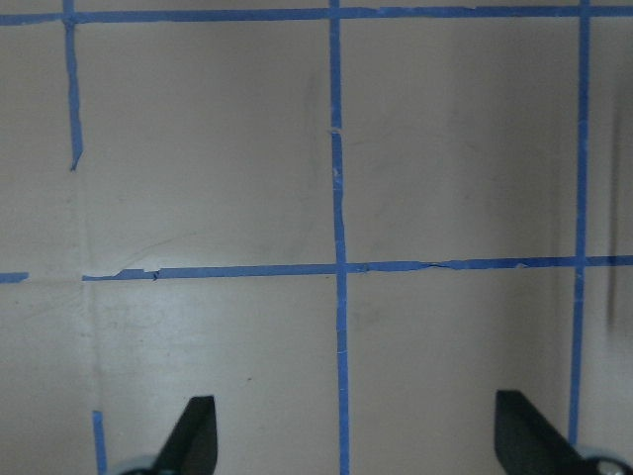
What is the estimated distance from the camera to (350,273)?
0.45 m

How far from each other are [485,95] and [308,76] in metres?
0.17

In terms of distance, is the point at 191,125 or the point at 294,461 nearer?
the point at 191,125

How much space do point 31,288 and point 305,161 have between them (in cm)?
29.3

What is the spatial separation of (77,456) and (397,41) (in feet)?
1.70

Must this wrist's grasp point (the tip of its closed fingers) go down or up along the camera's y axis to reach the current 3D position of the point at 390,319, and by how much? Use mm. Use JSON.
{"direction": "down", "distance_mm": 25}

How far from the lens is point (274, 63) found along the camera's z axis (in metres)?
0.43

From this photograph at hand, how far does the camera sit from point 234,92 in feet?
1.40

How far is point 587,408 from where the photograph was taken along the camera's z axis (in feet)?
1.55

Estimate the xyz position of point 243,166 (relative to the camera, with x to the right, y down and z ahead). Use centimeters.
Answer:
(-7.5, -6.4, 43.5)

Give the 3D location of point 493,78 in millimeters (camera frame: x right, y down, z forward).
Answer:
(162, -148, 433)

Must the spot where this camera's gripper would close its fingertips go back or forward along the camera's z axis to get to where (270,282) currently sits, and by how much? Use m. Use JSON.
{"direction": "forward", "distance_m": 0.289}

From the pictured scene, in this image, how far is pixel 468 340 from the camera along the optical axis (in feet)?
1.51

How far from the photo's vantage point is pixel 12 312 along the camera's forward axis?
17.46 inches

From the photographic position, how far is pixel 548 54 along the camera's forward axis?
0.43 m

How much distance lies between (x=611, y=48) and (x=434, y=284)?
0.28 meters

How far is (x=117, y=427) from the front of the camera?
46.0cm

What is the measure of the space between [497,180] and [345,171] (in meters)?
0.15

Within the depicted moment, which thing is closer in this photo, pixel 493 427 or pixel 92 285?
pixel 92 285

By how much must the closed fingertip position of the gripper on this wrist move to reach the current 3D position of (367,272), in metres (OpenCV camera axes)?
(0.034, -0.022, 0.291)

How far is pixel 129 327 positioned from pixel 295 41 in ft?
1.04

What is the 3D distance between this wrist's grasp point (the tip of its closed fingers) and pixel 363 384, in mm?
319

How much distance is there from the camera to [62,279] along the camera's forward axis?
442mm

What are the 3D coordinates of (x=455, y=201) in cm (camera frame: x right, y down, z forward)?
(13.0, -3.2, 44.5)

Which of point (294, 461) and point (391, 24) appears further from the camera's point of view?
point (294, 461)
